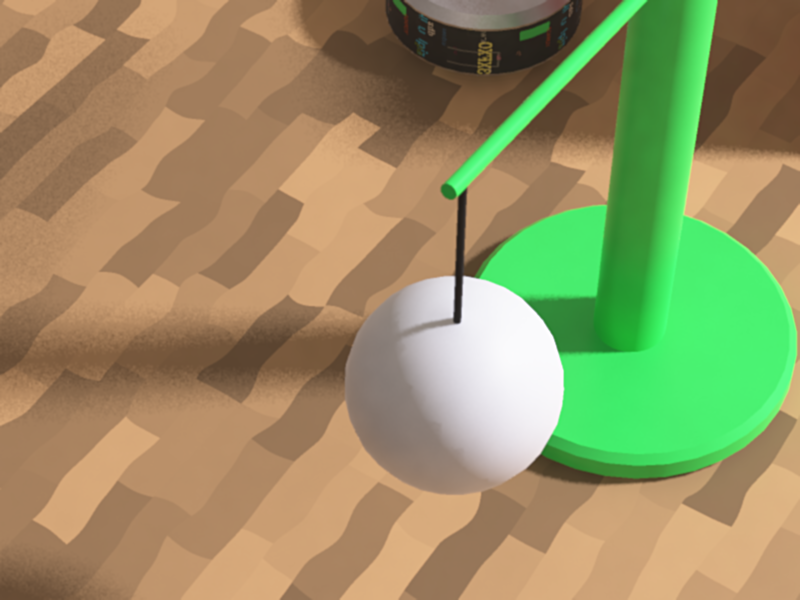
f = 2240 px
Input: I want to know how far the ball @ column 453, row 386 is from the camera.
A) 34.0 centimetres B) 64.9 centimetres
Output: B
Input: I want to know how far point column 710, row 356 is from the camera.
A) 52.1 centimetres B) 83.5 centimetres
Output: B
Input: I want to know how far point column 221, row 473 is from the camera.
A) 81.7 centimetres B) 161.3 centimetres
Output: A
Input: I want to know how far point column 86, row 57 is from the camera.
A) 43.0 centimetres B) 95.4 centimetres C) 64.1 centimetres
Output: B
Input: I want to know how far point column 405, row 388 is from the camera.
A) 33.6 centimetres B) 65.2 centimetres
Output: B
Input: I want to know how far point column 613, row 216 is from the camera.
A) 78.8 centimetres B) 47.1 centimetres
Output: A
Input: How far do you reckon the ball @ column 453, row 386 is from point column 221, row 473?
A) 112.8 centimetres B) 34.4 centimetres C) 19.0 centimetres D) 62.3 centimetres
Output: C
